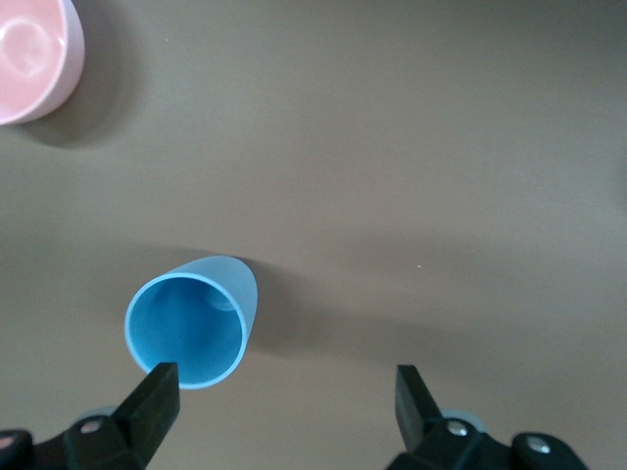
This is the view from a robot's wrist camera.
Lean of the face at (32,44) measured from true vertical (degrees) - 88 deg
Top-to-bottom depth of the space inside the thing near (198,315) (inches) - 4.1 in
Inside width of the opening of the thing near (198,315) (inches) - 2.9 in
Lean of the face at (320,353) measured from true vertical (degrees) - 90 deg
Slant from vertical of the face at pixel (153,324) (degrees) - 6 deg
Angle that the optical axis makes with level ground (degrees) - 80 deg
